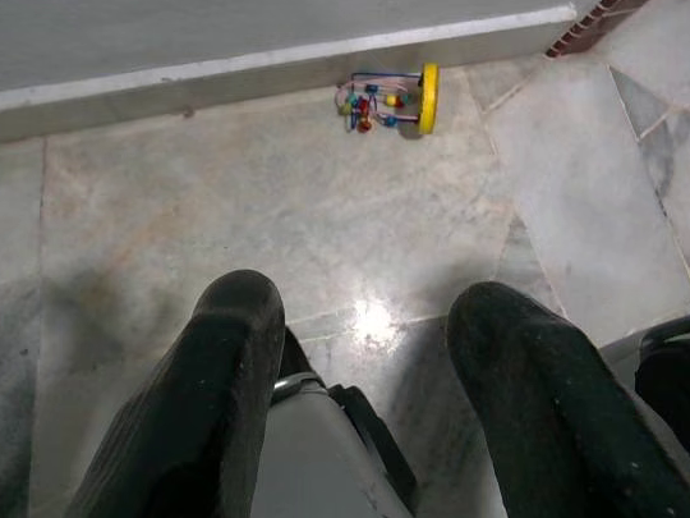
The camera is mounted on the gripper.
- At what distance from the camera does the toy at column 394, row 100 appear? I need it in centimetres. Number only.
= 66.8
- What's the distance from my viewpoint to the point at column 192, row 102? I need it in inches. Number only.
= 24.9
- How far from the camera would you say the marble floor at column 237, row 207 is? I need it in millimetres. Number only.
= 646
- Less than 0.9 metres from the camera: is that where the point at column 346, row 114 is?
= yes
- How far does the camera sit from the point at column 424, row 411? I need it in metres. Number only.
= 0.646
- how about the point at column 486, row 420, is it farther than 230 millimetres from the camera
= no
